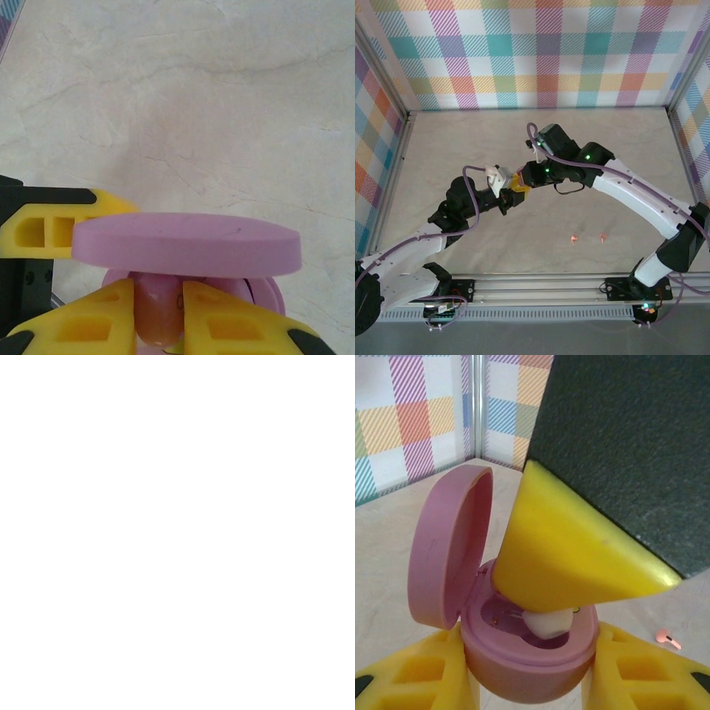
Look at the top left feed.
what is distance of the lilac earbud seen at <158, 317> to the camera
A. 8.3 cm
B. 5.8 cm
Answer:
A. 8.3 cm
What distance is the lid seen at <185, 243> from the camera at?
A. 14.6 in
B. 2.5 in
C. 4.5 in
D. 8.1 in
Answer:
B. 2.5 in
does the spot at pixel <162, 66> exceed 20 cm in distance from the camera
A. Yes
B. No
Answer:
A. Yes
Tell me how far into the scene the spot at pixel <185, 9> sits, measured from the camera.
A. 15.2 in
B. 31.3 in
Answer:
A. 15.2 in
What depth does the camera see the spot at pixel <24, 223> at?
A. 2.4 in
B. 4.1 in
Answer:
B. 4.1 in
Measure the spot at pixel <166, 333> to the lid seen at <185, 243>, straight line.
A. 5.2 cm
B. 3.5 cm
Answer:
B. 3.5 cm
